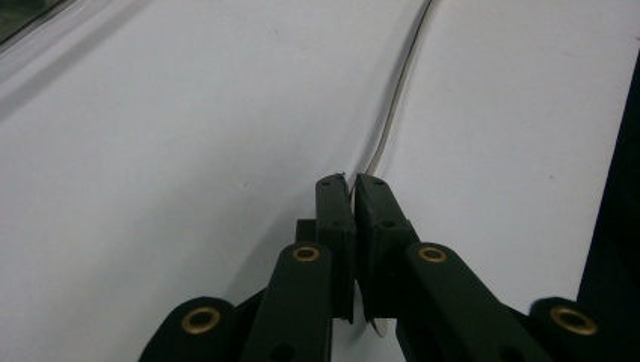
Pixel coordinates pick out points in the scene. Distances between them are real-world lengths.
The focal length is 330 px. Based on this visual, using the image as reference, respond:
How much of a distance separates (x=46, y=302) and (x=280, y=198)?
3.42 inches

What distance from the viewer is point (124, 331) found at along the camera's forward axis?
107 mm

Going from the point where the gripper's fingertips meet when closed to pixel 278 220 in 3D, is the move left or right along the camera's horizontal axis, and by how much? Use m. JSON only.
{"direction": "left", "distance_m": 0.026}

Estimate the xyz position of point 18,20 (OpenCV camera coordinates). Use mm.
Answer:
(-140, -75, 152)

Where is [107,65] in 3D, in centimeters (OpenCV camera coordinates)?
(-9.8, -5.3, 15.1)

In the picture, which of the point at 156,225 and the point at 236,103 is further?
the point at 236,103

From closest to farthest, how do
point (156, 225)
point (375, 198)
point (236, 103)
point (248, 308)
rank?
point (248, 308), point (375, 198), point (156, 225), point (236, 103)

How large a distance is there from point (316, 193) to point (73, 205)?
9.8 cm

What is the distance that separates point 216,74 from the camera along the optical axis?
15.0cm

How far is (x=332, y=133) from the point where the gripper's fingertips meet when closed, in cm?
3.8

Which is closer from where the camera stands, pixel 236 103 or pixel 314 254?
pixel 314 254

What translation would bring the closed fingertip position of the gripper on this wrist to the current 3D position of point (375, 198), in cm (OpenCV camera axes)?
(0.5, -0.2, -2.3)

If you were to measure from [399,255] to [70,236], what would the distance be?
0.119m

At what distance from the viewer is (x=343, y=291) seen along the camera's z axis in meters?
0.080

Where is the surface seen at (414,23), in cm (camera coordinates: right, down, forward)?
(4.9, -8.1, 16.7)

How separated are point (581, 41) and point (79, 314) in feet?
0.823

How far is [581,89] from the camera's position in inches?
6.04

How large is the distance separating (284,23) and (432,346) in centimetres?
15.6

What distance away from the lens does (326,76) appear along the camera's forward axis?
0.152m

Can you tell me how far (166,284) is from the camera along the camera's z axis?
11.4 centimetres

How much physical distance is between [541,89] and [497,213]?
7.0 centimetres

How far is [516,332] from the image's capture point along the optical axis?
50 millimetres

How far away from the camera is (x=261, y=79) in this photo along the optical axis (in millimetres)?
150

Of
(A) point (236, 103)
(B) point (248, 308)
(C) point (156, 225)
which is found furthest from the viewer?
(A) point (236, 103)

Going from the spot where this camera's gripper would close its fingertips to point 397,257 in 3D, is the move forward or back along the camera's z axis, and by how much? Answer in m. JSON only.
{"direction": "back", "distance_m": 0.036}

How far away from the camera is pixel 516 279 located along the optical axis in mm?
118

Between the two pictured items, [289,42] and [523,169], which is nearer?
[523,169]
